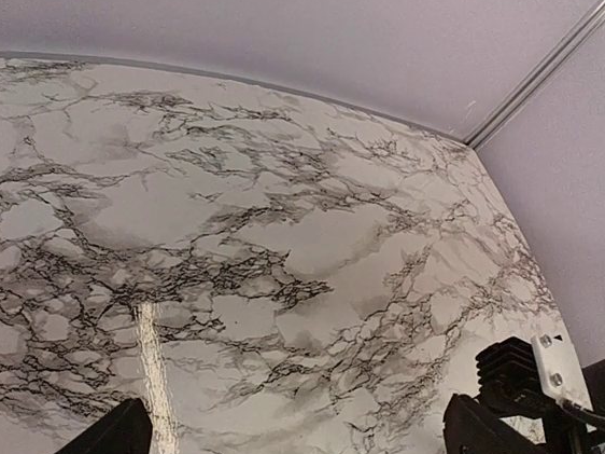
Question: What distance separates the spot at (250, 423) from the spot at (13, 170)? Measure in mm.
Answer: 304 mm

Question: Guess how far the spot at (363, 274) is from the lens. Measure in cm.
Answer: 39.5 cm

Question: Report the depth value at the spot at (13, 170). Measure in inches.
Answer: 10.2 in

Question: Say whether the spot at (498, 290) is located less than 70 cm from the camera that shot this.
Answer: yes

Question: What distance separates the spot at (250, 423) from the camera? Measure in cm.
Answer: 25.0 cm

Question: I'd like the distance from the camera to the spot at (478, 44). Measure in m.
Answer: 0.583 m

